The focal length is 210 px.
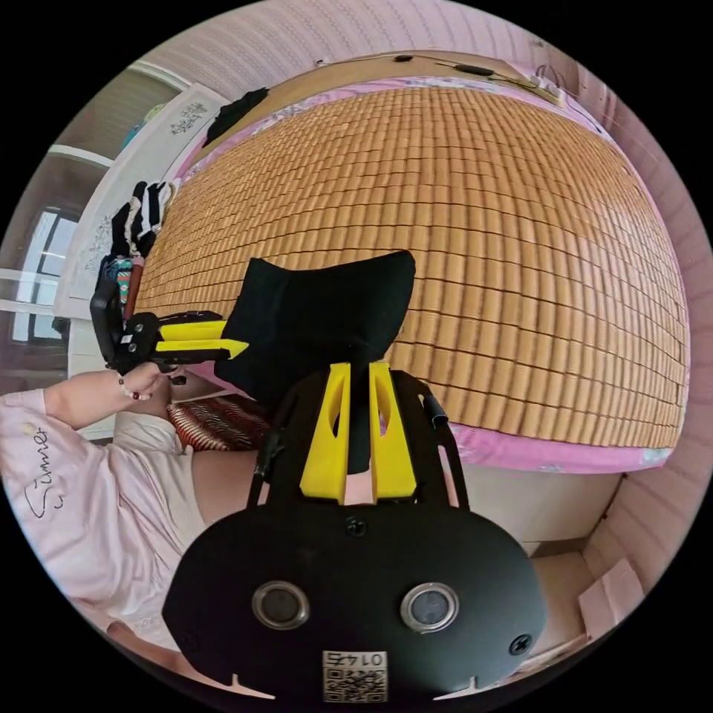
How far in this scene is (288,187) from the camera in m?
0.337

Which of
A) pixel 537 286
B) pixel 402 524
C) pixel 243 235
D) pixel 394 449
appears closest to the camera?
pixel 402 524

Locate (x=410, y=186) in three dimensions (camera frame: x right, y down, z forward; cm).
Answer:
(8.1, -27.8, 25.3)

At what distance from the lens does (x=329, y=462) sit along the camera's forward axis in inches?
2.59

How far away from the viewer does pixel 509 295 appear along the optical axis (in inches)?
8.20

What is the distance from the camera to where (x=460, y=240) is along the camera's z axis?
0.752 ft

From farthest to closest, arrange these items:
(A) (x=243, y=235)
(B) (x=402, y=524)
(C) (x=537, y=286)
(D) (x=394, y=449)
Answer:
(A) (x=243, y=235) → (C) (x=537, y=286) → (D) (x=394, y=449) → (B) (x=402, y=524)

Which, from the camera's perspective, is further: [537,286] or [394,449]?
[537,286]

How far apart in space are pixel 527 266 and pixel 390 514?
30.8 cm

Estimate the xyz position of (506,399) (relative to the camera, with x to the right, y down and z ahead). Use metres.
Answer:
(0.175, 0.044, 0.208)

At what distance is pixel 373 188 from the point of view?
0.273 metres

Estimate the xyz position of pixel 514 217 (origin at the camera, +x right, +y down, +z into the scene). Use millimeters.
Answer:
(221, -207, 200)

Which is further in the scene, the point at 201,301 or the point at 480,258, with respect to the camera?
the point at 201,301

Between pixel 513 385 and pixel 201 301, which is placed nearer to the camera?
pixel 513 385

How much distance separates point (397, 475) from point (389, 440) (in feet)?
0.046

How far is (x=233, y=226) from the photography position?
1.266ft

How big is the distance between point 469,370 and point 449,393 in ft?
0.118

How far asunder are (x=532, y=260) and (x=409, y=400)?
27.6 cm

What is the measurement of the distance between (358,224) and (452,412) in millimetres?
299

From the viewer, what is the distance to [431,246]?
243 mm

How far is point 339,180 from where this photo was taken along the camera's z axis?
29.5 centimetres

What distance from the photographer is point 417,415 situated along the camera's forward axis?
83 millimetres

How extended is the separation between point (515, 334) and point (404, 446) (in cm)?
22.8
